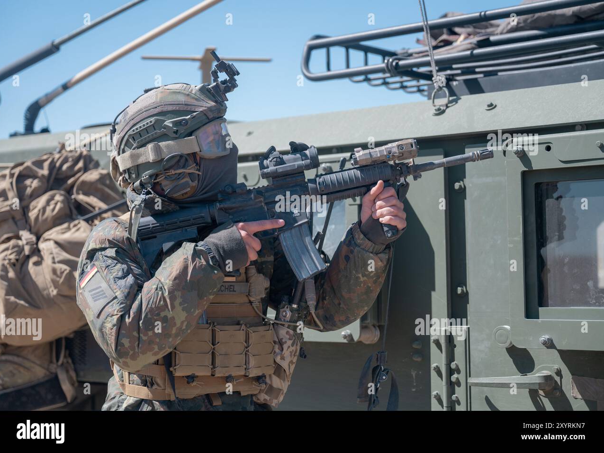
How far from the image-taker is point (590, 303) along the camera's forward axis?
2.68 meters

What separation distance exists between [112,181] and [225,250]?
207 cm

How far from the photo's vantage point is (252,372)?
2521mm

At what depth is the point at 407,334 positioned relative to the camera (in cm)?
314

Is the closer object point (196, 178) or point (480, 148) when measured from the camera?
point (196, 178)

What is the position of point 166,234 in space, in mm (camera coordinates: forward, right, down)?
(2548, -498, 30)

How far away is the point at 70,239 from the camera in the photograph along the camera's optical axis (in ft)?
12.2

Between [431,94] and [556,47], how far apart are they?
25.7 inches

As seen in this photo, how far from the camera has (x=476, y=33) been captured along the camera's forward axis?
13.4 feet

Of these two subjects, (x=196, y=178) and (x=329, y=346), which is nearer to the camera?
(x=196, y=178)

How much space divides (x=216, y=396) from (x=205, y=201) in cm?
72

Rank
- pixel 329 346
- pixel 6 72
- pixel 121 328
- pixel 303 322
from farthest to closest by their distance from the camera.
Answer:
pixel 6 72, pixel 329 346, pixel 303 322, pixel 121 328

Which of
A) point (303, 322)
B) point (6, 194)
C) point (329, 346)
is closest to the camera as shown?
point (303, 322)

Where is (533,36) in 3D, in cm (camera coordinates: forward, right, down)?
(331, 110, -90)

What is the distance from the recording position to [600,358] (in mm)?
2672

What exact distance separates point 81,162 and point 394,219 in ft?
7.78

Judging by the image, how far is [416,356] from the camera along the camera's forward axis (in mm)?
3091

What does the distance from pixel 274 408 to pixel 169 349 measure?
0.64m

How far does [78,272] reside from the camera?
2436mm

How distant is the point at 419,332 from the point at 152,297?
135cm

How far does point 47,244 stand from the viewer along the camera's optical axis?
3.70m

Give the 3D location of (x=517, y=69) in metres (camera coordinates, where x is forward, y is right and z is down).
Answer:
(3.72, 1.15, -0.84)

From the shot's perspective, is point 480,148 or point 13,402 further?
point 13,402
